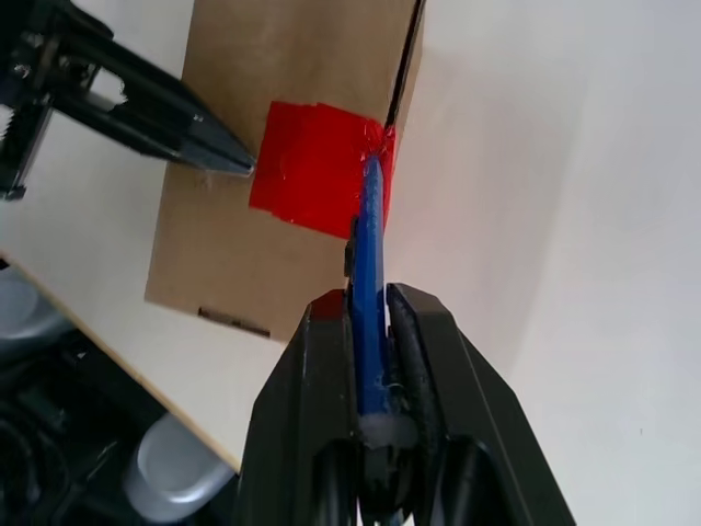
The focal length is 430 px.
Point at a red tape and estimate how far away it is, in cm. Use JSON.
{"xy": [314, 132], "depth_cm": 14.0}
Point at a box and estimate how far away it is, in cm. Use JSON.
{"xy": [232, 265], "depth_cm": 14.9}
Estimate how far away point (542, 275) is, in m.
0.218
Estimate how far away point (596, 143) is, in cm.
20.8
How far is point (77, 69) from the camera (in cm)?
13.9
